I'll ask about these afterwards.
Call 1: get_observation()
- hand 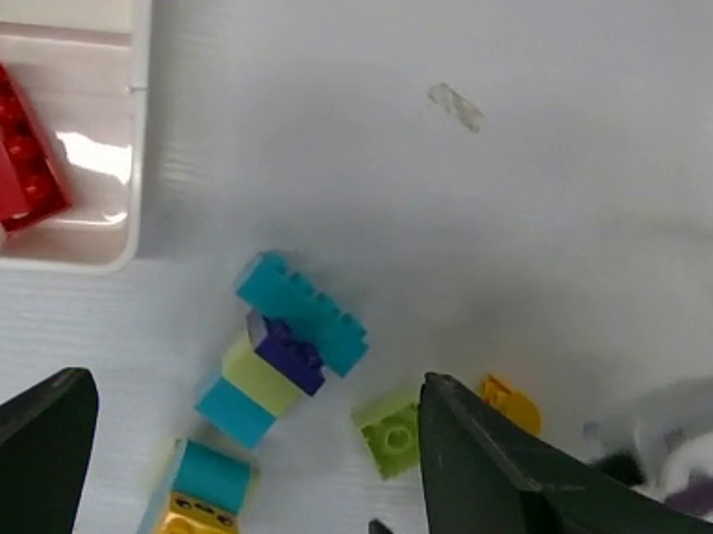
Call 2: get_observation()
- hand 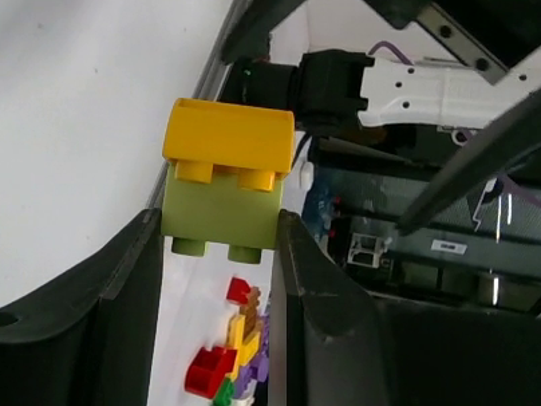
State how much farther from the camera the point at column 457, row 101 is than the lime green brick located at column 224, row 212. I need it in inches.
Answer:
approximately 15 in
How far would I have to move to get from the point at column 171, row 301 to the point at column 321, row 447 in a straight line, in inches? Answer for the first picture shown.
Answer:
approximately 4 in
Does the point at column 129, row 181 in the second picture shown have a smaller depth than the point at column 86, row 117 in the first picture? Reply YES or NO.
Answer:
NO
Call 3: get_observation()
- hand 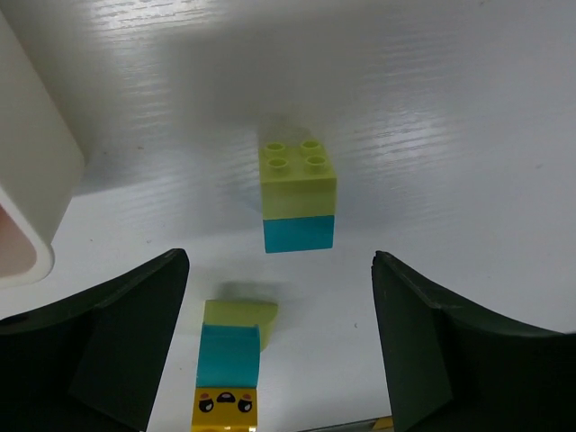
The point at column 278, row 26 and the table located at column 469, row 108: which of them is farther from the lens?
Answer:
the table located at column 469, row 108
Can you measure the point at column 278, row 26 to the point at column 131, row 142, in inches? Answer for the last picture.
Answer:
approximately 3 in
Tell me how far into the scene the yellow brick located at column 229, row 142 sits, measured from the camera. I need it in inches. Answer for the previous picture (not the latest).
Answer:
approximately 5 in
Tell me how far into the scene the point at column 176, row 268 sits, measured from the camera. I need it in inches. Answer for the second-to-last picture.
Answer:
approximately 4 in
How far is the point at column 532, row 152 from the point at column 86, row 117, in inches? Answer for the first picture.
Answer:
approximately 8 in
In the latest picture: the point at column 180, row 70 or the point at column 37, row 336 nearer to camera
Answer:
the point at column 37, row 336
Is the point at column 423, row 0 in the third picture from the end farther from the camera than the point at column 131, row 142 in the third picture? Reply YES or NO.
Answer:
YES
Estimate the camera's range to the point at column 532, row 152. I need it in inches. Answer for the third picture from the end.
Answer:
approximately 15 in
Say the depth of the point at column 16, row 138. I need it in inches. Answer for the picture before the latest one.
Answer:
approximately 11 in
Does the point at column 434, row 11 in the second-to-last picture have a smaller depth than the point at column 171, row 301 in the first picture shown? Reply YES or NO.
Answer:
YES
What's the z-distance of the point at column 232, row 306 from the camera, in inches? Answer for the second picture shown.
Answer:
approximately 3 in
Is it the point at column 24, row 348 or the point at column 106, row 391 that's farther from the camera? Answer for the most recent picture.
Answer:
the point at column 106, row 391
